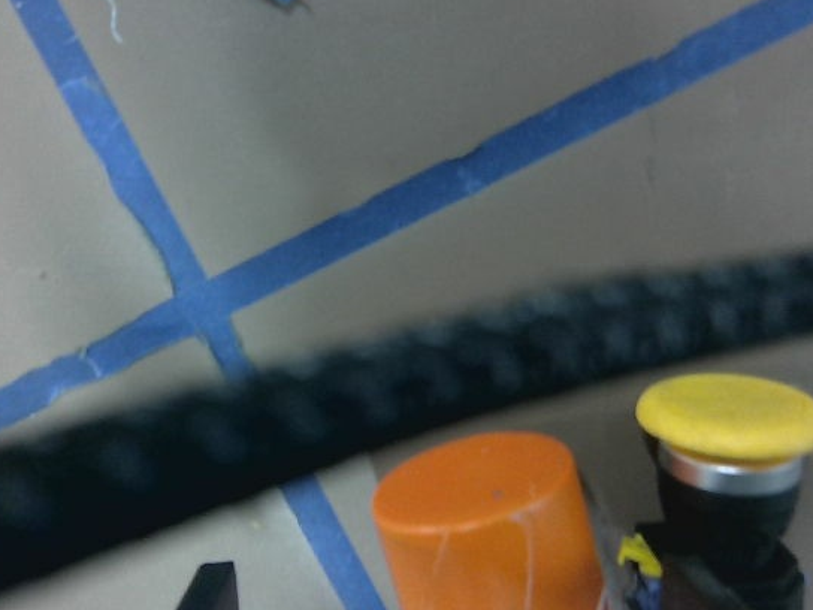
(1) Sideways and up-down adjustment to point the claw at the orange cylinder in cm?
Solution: right by 0.6 centimetres, up by 2.1 centimetres
